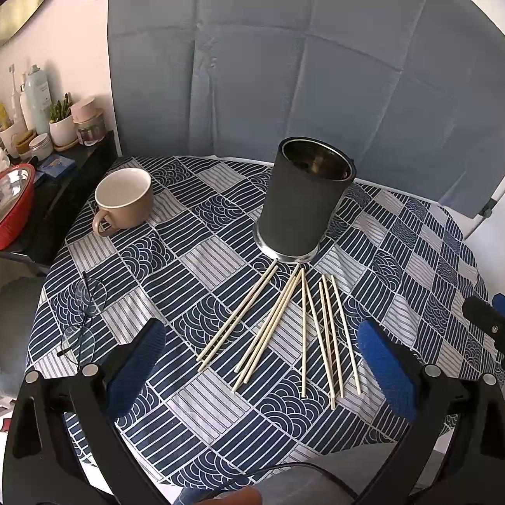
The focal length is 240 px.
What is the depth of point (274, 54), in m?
0.320
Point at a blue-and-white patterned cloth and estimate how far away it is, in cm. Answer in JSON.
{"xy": [402, 265], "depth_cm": 42.6}
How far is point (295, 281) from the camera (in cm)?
35.8
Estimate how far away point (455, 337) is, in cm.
34.3
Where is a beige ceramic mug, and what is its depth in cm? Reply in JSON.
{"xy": [124, 195], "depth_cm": 35.1}
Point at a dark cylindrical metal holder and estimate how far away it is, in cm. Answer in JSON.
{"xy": [303, 181], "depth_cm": 26.6}
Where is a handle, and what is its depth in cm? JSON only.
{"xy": [102, 213], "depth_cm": 29.6}
